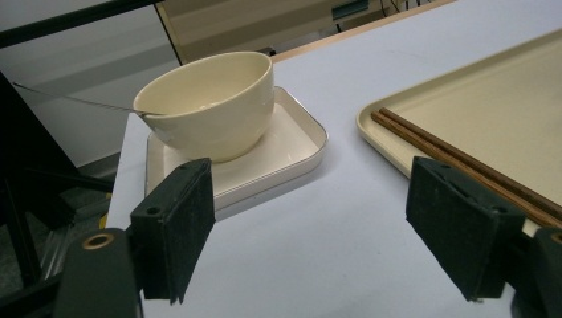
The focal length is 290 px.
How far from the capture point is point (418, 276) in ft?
0.48

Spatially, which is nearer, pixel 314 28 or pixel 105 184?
pixel 105 184

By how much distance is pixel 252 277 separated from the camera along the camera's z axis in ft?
0.55

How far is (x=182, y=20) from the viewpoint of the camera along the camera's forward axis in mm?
1252

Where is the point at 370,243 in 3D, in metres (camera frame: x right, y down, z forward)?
(0.052, 0.050, 0.168)

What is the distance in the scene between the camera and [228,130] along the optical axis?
218 mm

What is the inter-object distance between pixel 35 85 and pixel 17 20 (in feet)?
0.79

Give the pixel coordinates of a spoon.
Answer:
(113, 107)

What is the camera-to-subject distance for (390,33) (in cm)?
42.3

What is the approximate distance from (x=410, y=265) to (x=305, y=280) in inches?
2.23

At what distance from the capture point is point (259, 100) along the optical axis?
0.22 metres

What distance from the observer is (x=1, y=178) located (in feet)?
3.25

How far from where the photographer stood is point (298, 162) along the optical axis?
0.22 m

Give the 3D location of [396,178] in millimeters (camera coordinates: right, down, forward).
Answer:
(81, 14, 203)

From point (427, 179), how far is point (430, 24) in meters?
0.42

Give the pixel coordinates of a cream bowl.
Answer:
(208, 105)

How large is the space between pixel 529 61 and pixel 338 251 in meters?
0.28

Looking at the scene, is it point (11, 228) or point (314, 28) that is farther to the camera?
point (314, 28)

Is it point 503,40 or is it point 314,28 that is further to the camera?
point 314,28
